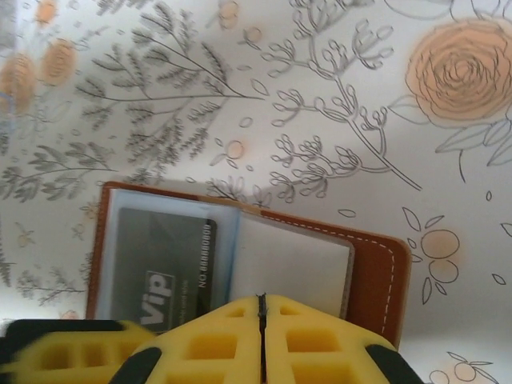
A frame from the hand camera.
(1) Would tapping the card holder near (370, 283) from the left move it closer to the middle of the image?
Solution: no
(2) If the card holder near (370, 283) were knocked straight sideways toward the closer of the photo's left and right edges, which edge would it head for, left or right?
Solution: right
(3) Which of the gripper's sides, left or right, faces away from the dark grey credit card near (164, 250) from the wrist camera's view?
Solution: right
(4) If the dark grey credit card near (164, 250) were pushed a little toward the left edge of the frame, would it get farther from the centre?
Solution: yes
